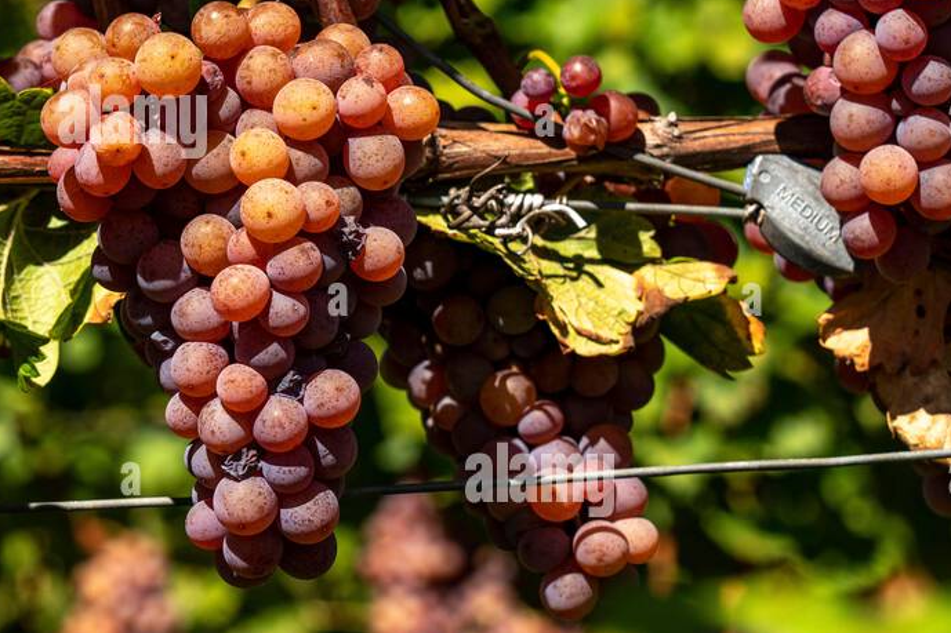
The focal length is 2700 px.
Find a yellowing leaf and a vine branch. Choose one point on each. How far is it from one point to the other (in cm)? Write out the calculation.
Yellowing leaf: at (627, 291), depth: about 69.9 cm
Vine branch: at (552, 157), depth: about 69.8 cm
Difference across the image: about 4.0 cm
Depth difference = 69.9 - 69.8 = 0.1 cm
Straight-line distance = sqrt(difference across the image^2 + depth difference^2) = sqrt(4.0^2 + 0.1^2) = 4.0 cm
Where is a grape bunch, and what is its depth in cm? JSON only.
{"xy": [246, 244], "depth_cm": 62.4}
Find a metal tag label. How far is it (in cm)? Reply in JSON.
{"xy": [797, 214], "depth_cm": 68.3}
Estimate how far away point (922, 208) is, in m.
0.669
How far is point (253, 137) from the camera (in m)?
0.624
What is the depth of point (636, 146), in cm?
70.2
